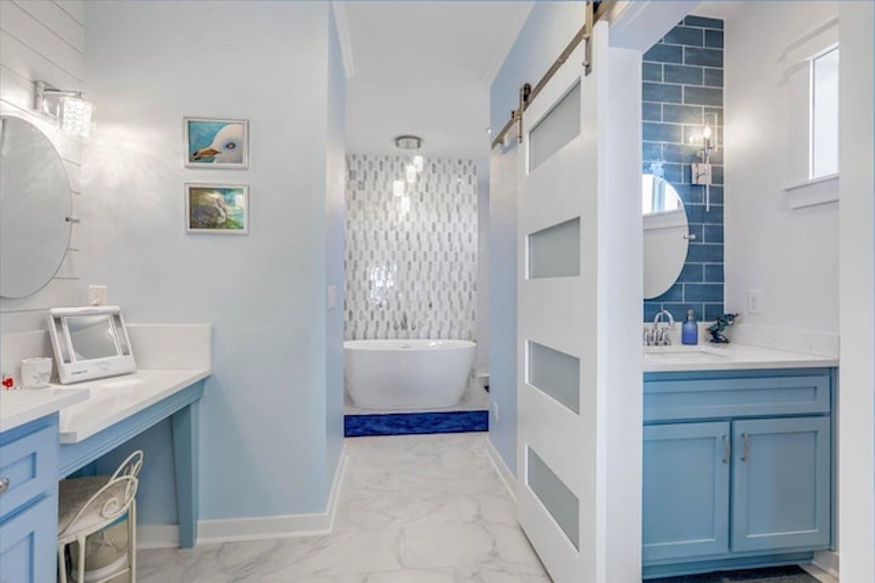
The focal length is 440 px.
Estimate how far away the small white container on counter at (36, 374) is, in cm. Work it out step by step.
Opposite edges: (20, 372), (52, 372)
Real size ~ 10.8 cm
Size in pixels = 52 - 20 = 32 px
Distance = focal length * real size / size in pixels = 440 * 10.8 / 32 = 148.5 cm
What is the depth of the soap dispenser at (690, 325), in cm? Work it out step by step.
Opposite edges: (690, 309), (689, 345)
Real size ~ 18.0 cm
Size in pixels = sqrt((690 - 689)**2 + (345 - 309)**2) = 36 px
Distance = focal length * real size / size in pixels = 440 * 18.0 / 36 = 220.0 cm
